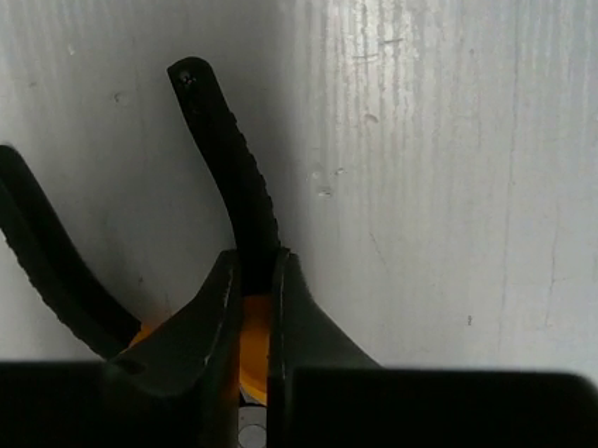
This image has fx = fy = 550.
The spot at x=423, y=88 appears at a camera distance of 13.6 cm.
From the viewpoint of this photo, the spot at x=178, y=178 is 13.9 cm away.
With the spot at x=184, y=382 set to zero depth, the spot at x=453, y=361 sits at 9.5 cm.
